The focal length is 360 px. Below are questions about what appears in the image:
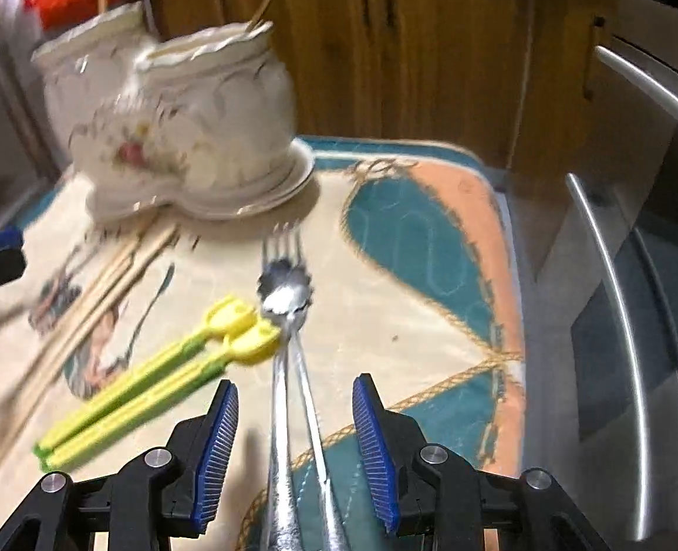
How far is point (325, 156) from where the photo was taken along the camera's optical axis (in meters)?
0.280

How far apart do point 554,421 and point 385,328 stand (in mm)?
480

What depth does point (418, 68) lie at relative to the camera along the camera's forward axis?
0.874 m

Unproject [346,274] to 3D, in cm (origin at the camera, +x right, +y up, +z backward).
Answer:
(0.4, 0.0, -19.3)

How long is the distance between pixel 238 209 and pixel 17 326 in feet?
0.587

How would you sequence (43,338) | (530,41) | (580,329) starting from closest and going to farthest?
(43,338)
(580,329)
(530,41)

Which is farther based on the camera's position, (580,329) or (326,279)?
(580,329)

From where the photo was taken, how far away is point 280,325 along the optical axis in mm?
173

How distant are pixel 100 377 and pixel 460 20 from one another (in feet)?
3.397

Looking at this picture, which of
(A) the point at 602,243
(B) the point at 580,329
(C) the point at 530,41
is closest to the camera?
(A) the point at 602,243

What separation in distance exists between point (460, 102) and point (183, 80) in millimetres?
968

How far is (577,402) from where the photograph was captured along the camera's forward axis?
1.345 feet

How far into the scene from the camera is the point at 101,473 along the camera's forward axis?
0.118m

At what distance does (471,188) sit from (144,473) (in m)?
0.253

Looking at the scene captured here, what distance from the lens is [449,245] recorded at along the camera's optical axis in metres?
0.204

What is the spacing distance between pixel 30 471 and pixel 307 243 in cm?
20.5

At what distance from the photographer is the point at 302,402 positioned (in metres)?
0.145

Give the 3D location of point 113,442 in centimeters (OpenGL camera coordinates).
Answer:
(-10.2, -7.6, -12.9)

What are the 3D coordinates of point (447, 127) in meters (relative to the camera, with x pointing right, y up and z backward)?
(0.333, 0.443, -0.991)

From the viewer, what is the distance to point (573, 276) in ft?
1.693

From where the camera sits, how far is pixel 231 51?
0.149m

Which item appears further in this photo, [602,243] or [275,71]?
[602,243]

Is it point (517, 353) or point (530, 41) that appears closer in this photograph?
point (517, 353)
